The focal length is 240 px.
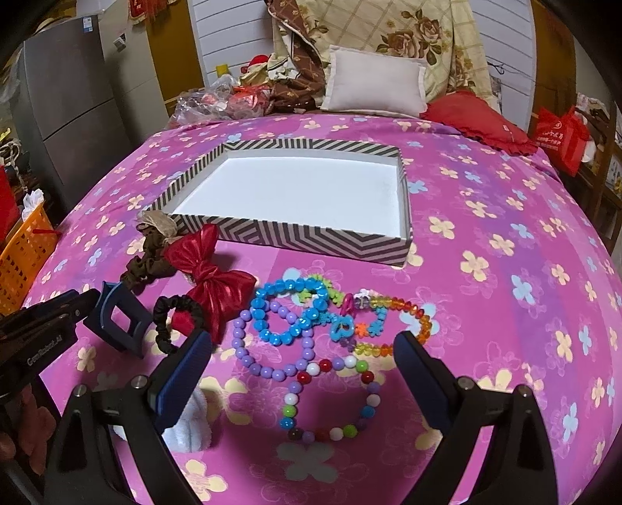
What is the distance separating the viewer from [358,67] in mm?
685

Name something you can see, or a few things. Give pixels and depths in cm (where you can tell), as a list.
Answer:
- paper-covered chevron box (311, 233): 21.7 cm
- matt printed cloth bedspread (505, 202)
- shiny satin red bow (210, 280): 19.8 cm

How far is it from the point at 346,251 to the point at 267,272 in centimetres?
7.9

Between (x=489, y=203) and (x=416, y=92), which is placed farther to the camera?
(x=416, y=92)

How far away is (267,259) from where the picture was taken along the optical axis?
242mm

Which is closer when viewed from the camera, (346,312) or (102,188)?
(346,312)

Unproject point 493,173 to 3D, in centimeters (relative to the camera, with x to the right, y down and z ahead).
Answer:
(40.0, -19.2, 34.1)

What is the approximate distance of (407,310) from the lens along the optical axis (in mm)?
183

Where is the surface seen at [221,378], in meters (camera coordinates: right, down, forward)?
(-0.061, 0.088, 0.165)

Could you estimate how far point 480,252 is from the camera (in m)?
0.216

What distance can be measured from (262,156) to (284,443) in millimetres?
430

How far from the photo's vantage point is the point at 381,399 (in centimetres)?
14.3

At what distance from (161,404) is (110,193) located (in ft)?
2.171

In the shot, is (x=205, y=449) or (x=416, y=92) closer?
(x=205, y=449)

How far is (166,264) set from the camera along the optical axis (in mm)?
233

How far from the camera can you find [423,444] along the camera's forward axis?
11.3cm

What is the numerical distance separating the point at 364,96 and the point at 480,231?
74.2cm

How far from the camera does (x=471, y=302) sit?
0.180m
